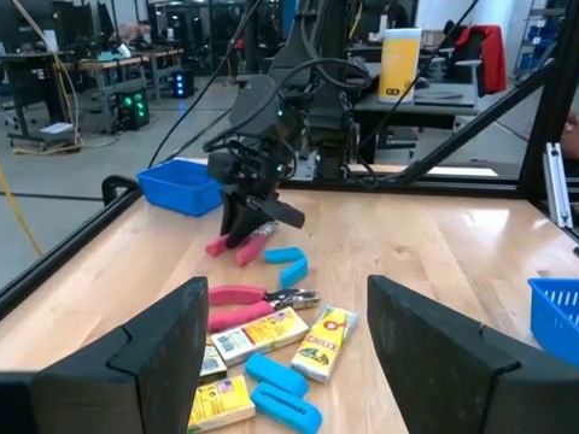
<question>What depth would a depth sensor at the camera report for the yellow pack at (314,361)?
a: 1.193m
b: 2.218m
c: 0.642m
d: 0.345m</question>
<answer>d</answer>
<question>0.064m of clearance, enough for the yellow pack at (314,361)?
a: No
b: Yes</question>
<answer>b</answer>
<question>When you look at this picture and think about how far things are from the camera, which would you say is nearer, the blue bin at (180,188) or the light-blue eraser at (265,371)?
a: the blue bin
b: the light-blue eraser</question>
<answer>b</answer>
